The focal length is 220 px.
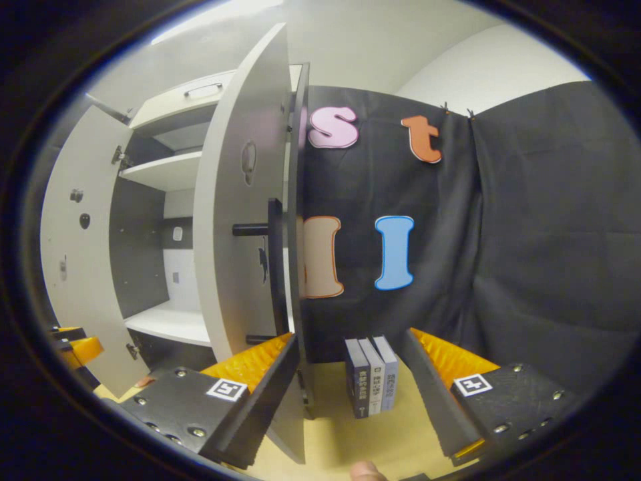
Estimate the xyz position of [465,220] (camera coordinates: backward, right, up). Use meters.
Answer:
(-0.732, 0.587, 0.096)

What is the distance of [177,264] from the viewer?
2.032 ft

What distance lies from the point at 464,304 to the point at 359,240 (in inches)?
23.32

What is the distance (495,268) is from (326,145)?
0.85 m

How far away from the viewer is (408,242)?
75.7cm

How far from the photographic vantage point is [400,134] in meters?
0.76

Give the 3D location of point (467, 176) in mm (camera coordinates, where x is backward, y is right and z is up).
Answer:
(-731, 621, 322)

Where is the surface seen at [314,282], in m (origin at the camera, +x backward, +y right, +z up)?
(-0.735, -0.024, -0.164)

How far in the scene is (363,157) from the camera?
74.6 centimetres

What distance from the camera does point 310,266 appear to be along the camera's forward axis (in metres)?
0.73

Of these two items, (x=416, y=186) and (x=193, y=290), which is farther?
(x=416, y=186)

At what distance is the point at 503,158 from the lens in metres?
0.57

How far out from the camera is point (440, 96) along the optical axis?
3.313 feet

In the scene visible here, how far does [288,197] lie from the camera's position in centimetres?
36.6

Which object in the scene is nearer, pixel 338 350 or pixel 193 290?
pixel 193 290

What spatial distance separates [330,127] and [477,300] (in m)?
1.01

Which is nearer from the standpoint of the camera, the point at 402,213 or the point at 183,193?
the point at 183,193

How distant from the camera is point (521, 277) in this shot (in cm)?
49.1

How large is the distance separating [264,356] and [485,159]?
3.484 ft

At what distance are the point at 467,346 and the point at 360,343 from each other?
654 millimetres

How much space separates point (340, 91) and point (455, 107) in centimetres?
76.5
